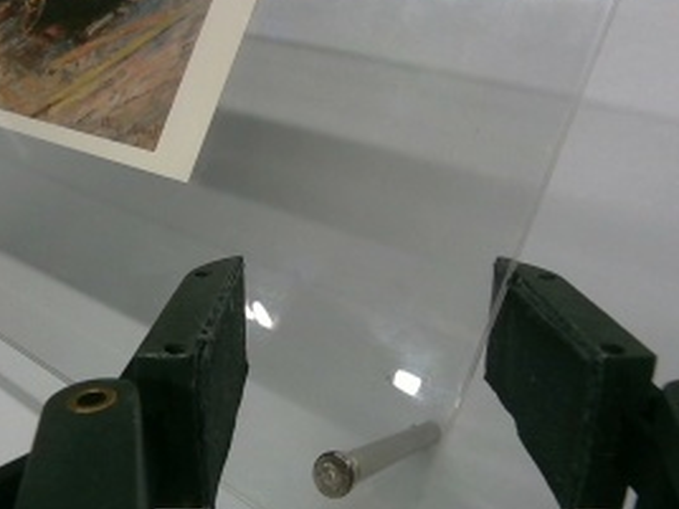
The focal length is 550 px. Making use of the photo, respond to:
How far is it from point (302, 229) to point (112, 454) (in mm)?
154

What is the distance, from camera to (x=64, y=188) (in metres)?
0.243

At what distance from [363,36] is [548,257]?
155 millimetres

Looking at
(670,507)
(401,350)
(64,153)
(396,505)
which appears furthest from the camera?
(64,153)

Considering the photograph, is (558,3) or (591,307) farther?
(558,3)

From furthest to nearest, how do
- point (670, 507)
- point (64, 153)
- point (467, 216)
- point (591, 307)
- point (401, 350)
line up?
point (64, 153) > point (467, 216) > point (401, 350) > point (591, 307) > point (670, 507)

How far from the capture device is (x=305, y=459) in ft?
0.511

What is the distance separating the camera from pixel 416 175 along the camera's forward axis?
0.708ft

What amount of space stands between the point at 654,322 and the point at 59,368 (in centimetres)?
19.2

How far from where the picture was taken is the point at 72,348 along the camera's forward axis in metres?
0.190

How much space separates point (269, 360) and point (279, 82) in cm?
14.8

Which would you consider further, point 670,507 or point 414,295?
point 414,295

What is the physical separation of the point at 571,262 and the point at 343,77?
0.451 ft

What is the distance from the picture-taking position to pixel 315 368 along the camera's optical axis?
0.173m

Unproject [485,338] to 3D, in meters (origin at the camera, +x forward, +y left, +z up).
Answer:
(0.170, -0.044, -0.026)

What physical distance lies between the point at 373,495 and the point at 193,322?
0.091m

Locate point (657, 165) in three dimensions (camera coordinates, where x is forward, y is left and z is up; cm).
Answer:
(20.1, -11.4, 3.2)

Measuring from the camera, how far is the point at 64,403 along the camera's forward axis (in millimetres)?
66

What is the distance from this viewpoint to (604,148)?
0.689ft

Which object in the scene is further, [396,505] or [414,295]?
[414,295]

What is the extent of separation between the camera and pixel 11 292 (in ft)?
0.689

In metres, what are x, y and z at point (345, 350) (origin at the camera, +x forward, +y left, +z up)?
(0.175, -0.002, -0.031)

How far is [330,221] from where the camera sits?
8.20 inches
